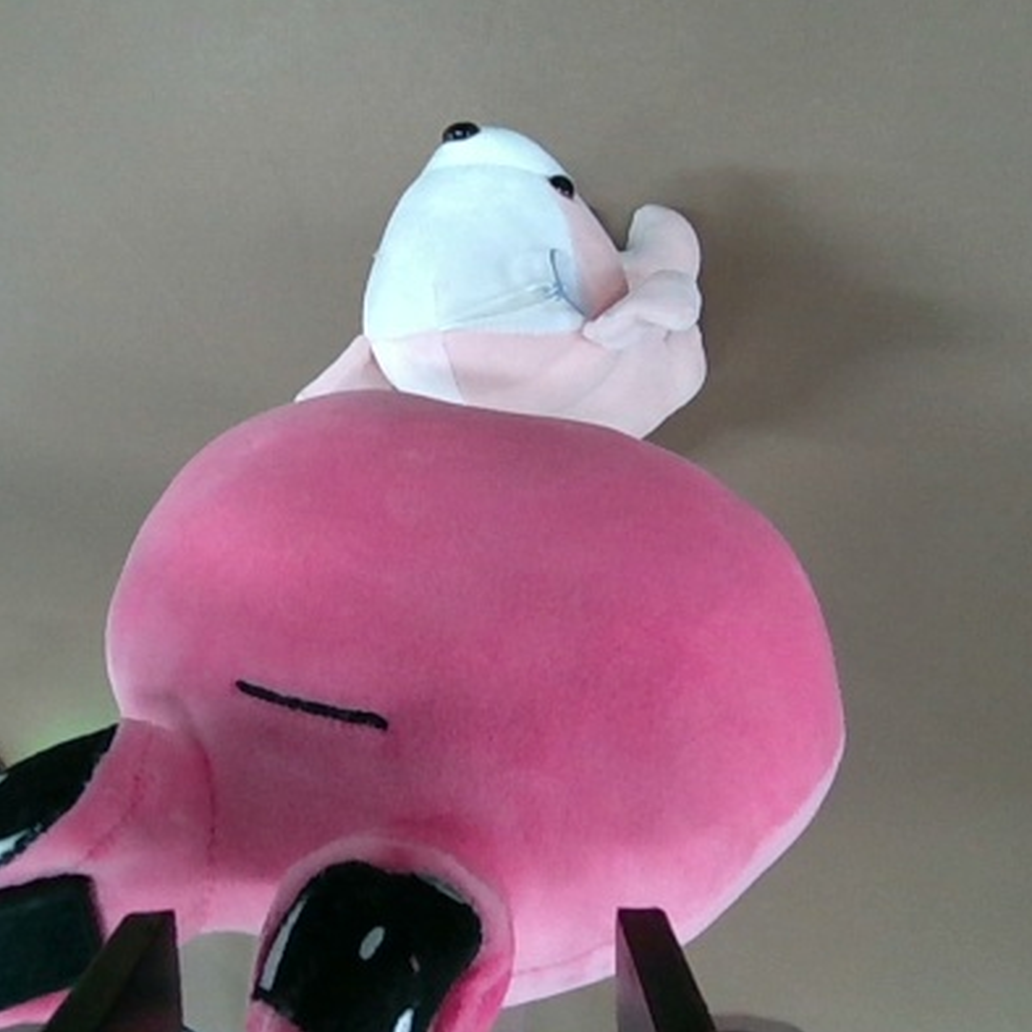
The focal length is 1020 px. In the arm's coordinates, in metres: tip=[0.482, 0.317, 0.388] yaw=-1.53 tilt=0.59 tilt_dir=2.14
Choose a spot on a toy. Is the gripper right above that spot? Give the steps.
Toy: at (483, 653)
Spot straight below the gripper: (524, 797)
Error right in the image ~ -0.020 m
Error up in the image ~ 0.019 m
Image right, in the arm's axes = (cos(yaw), sin(yaw)) = (cos(-1.53), sin(-1.53)) = (0.041, -0.999)
Image up, in the arm's axes = (-sin(yaw), cos(yaw)) = (0.999, 0.041)
Move = error right * image right + error up * image up = -0.020 * (0.041, -0.999) + 0.019 * (0.999, 0.041) = (0.018, 0.021) m
Target = tip + move = (0.482, 0.317) + (0.018, 0.021) = (0.500, 0.338) m
Distance to move = sqrt(0.018**2 + 0.021**2) = 0.028 m
Lined up (within 0.02 m)? 0.028 >= 0.02, so no
